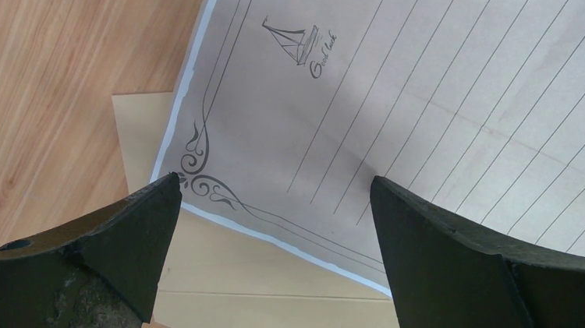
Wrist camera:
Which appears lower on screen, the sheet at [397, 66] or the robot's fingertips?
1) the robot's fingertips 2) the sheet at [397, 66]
1
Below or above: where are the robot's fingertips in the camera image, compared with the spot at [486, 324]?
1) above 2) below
1
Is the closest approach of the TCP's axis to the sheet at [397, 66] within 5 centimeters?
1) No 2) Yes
1
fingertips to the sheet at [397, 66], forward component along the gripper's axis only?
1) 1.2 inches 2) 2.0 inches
1
